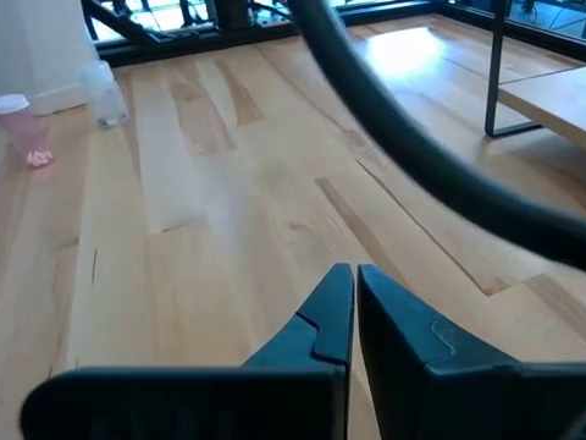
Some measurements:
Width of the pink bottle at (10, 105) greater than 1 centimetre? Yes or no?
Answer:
Yes.
